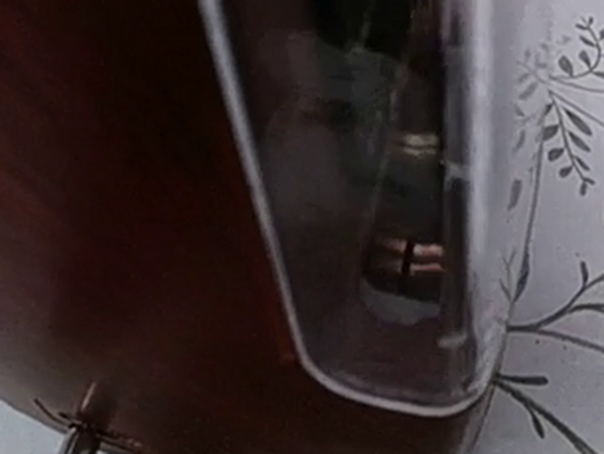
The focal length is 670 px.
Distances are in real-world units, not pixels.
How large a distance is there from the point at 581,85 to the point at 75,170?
0.147 metres

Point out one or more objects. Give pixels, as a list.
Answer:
- metronome (0,42)

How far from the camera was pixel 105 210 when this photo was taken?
6.0cm

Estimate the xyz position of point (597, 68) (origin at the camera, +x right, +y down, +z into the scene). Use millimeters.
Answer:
(81, -42, 168)

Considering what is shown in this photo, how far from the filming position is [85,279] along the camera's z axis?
2.80 inches

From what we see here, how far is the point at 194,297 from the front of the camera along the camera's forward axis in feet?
0.221

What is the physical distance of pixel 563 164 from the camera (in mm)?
153

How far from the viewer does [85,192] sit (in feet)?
0.193

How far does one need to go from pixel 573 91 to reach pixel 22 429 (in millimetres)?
154

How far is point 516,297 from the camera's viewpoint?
5.40 inches

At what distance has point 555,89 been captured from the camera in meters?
0.165

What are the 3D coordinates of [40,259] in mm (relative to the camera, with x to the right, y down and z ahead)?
(-29, 4, 71)

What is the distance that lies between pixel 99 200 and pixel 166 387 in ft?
0.121

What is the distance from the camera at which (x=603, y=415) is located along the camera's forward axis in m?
0.123
